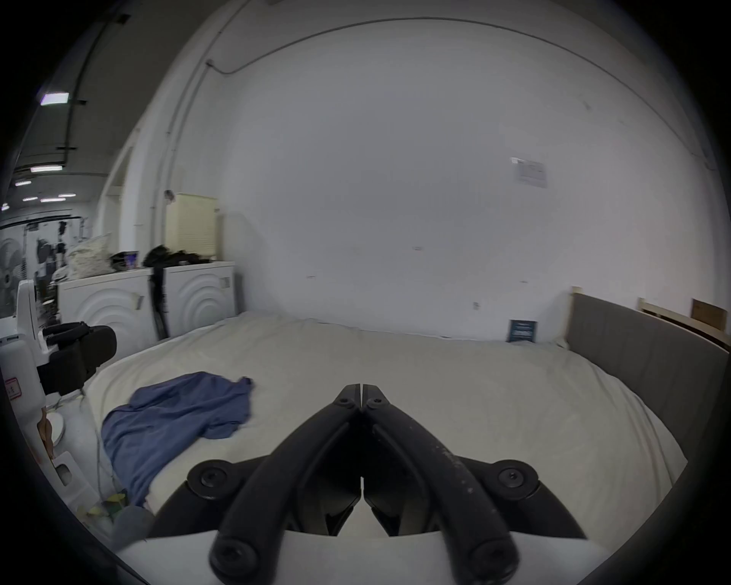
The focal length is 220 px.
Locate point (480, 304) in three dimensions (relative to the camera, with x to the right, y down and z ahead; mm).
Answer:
(621, 61, 1069)

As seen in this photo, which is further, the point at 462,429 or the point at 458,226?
the point at 458,226

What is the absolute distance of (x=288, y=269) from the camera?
1.36 metres

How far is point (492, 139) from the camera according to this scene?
2.941 ft

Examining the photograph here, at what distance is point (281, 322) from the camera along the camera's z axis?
1.16 metres

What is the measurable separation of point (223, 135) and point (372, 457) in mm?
2430

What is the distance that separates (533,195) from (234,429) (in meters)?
1.59

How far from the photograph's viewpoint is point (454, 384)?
630 mm

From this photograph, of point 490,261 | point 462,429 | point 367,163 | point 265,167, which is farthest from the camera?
point 265,167

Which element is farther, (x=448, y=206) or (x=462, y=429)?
(x=448, y=206)

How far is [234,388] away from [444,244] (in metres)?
1.11

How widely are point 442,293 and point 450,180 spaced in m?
0.62

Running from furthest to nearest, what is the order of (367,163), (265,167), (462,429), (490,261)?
(265,167) > (367,163) > (490,261) > (462,429)

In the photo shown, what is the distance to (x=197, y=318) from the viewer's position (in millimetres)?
1063

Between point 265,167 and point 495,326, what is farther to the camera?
point 265,167

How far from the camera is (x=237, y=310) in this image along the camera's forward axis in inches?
61.53

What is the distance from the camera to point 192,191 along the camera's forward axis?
1548 mm

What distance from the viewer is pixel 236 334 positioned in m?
0.91

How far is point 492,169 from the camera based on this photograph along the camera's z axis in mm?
937

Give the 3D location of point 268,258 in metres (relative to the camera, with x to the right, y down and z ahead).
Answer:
(-0.682, -0.244, 1.402)

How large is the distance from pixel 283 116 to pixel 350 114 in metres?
0.57

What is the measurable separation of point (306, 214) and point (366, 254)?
47.1cm

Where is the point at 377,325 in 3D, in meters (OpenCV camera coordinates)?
(0.069, 0.184, 1.238)
